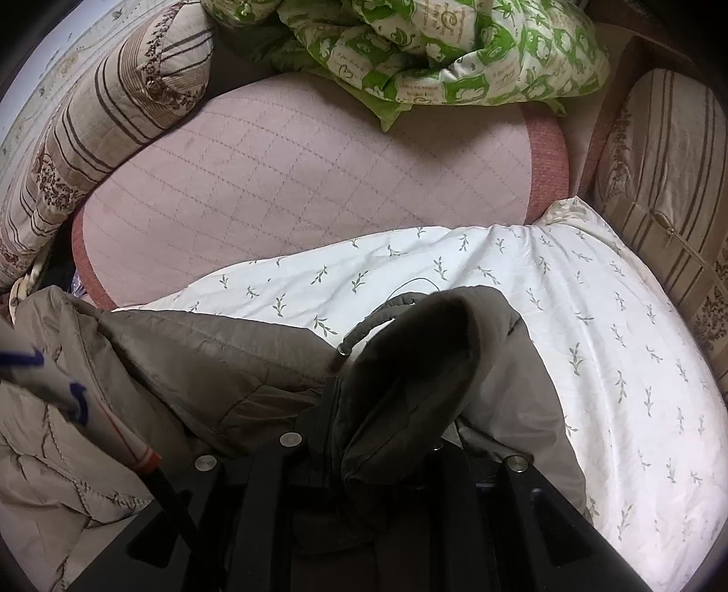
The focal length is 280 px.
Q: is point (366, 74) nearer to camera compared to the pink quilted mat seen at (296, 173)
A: Yes.
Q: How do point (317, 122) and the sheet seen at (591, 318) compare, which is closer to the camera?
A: The sheet seen at (591, 318).
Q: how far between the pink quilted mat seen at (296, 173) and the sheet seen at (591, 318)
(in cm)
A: Approx. 30.7 cm.
